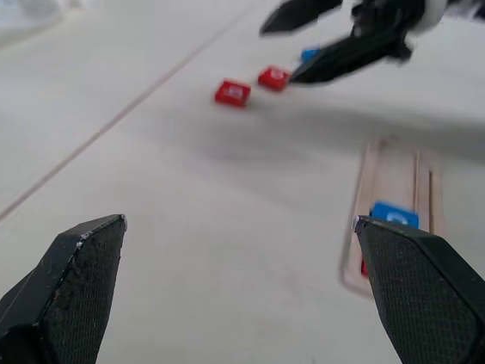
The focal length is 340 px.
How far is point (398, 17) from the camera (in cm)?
23.0
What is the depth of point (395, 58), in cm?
24.0
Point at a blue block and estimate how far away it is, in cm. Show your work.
Position in the image: (383, 210)
Opposite edges: (373, 208), (418, 220)
Apparent size = √((418 - 373)² + (220 - 208)²) = 47 px
Real size ≈ 3.1 cm
Depth = focal length · real size / apparent size = 340 · 3.1 / 47 = 22.4 cm
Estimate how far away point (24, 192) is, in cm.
24.4
